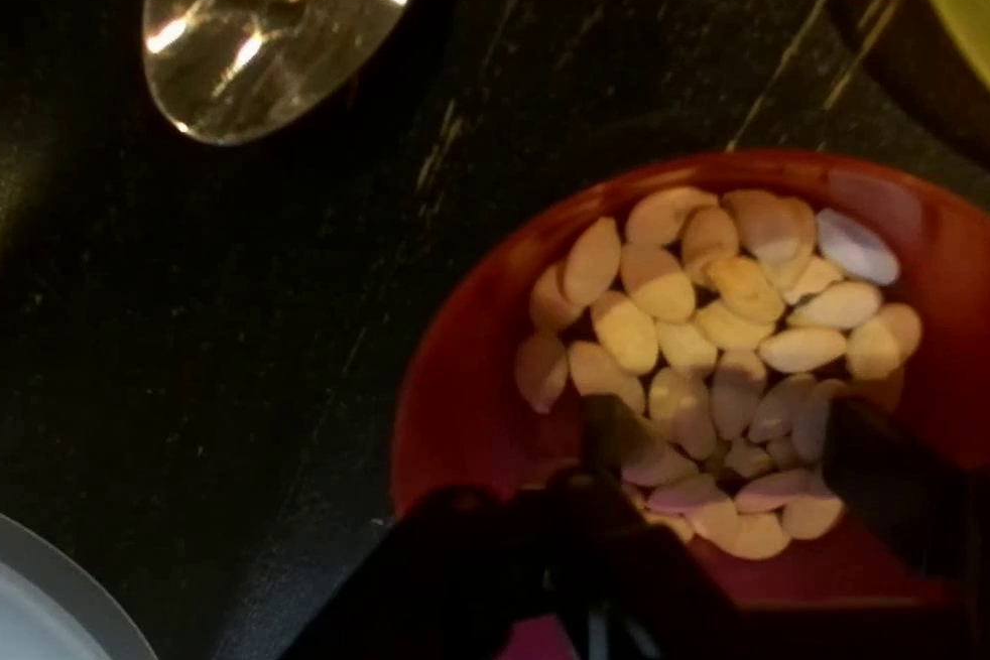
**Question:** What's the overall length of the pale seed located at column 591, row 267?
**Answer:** 19 mm

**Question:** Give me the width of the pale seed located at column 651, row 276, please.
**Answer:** 12 mm

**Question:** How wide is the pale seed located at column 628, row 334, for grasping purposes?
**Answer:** 11 mm

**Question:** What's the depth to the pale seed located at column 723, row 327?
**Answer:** 155 mm

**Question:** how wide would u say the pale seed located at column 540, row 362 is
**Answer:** 12 mm

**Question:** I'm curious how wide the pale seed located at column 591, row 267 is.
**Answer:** 11 mm

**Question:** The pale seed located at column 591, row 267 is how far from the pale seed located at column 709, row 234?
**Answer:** 25 mm

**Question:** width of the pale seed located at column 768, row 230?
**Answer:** 11 mm

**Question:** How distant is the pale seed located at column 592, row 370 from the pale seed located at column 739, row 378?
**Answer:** 32 mm

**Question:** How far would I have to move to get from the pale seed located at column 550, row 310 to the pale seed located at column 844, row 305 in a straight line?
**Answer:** 61 mm

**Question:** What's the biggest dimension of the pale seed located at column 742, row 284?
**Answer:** 16 mm

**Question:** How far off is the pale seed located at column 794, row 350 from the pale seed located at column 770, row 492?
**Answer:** 35 mm

